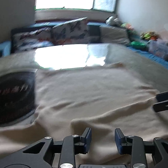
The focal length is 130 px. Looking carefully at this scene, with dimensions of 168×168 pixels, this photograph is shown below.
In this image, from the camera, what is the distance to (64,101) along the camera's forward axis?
231 millimetres

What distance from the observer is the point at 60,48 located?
574 mm

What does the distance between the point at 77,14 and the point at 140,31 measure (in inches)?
56.28

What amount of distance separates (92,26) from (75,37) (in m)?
0.441

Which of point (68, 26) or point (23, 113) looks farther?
point (68, 26)

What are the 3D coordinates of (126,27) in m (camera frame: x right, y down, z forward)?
(0.856, -1.245, 2.388)

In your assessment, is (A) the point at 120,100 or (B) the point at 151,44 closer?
(A) the point at 120,100

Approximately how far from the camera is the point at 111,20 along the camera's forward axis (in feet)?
7.356

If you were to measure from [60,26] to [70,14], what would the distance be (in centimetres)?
91.7

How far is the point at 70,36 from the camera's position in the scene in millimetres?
1884

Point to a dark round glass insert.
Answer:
(3, 100)

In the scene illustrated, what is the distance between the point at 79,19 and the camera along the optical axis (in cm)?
192.1

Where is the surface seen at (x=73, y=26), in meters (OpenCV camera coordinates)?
(-0.191, -0.934, 1.860)

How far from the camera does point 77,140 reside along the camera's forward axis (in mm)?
100

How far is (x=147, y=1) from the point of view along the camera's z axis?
1.895 metres

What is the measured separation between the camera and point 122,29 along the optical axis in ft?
7.279

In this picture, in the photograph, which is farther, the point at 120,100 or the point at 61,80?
the point at 61,80

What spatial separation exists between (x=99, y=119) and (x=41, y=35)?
1.849 m
